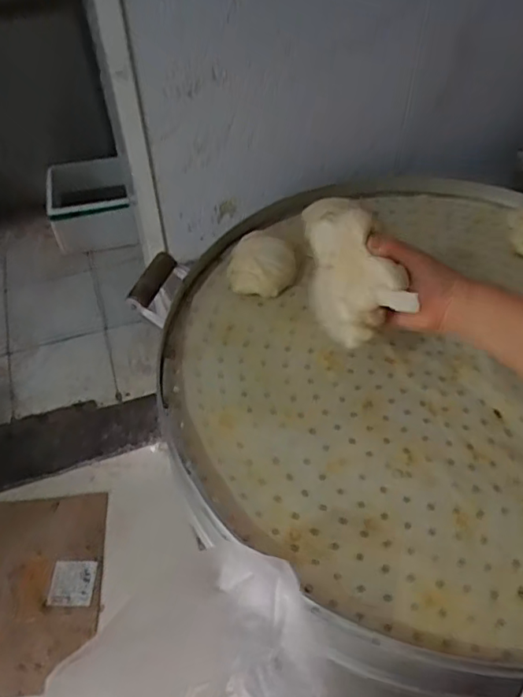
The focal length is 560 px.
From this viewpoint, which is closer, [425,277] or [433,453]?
[425,277]

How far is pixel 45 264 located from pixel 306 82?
1.51 meters

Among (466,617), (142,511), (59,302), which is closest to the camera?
(466,617)

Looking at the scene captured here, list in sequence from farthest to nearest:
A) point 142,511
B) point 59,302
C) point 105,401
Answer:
point 59,302 → point 105,401 → point 142,511

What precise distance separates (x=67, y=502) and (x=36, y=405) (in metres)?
0.33

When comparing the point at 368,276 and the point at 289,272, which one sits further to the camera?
the point at 289,272

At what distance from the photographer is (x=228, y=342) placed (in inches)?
29.27

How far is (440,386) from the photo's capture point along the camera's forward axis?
68.0 cm

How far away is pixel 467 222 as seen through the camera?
85.8 cm

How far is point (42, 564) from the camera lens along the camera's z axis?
52.34 inches

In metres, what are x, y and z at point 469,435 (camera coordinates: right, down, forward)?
(0.234, 0.098, 0.636)

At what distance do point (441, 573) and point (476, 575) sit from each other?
32 millimetres

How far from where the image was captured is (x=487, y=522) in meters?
0.56

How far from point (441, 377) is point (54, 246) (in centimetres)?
168.7

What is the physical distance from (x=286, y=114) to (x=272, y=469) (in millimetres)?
535

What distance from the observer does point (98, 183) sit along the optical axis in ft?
6.38

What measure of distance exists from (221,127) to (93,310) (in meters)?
1.16

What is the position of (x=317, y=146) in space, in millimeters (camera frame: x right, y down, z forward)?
(95, -340, 950)

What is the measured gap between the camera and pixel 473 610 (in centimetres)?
51.2

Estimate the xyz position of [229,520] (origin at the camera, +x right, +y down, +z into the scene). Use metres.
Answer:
(-0.032, 0.175, 0.575)

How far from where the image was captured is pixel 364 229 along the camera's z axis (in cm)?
51.9

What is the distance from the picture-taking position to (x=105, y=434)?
60.73 inches

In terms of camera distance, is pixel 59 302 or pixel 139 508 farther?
pixel 59 302
